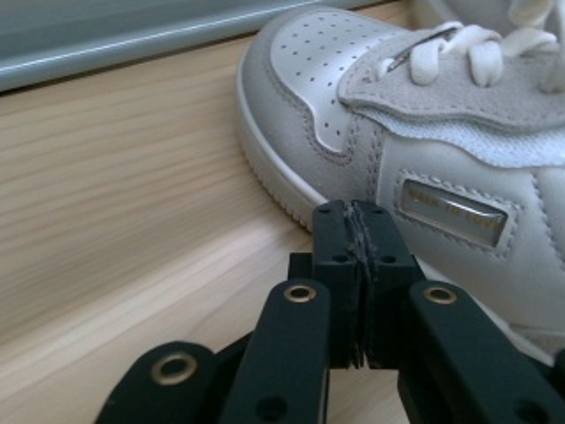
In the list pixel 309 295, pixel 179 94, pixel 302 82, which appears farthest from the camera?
pixel 179 94

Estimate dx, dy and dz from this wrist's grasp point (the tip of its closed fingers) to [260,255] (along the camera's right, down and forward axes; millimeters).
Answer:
(-25, 6, 9)

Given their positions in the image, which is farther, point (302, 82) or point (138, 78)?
point (138, 78)

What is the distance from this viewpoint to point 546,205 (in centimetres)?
8.9

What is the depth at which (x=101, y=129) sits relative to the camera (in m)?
0.140

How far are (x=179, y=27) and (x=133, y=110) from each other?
0.146ft

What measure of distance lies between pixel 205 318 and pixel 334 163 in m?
0.057

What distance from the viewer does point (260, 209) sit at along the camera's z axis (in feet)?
0.427

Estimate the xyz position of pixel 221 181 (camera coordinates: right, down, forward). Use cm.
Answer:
(-2.1, -1.1, 13.4)

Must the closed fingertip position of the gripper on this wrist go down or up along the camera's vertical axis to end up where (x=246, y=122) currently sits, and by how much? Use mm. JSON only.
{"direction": "up", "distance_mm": 37}

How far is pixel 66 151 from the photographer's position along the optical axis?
0.134m

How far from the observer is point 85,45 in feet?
0.497

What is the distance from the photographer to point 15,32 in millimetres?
155

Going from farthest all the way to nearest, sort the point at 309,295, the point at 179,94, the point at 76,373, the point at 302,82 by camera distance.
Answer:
the point at 179,94 → the point at 302,82 → the point at 76,373 → the point at 309,295

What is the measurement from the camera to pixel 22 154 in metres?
0.132

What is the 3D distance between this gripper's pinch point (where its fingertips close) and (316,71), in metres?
0.054

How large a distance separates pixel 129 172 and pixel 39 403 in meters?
0.070

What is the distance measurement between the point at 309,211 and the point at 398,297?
3.6cm

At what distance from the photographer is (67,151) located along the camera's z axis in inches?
5.30

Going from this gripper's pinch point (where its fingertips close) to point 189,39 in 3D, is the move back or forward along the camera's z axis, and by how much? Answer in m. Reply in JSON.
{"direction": "forward", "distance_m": 0.050}

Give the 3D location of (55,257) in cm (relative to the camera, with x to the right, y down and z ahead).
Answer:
(-6.6, 1.3, 11.6)

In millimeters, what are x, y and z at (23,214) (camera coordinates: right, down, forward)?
(-78, 1, 122)

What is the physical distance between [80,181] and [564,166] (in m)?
0.139

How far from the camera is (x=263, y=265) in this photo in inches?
4.72

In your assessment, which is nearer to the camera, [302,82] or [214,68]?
[302,82]

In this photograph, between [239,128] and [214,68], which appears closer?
[239,128]

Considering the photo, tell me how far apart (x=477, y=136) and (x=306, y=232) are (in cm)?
5.8
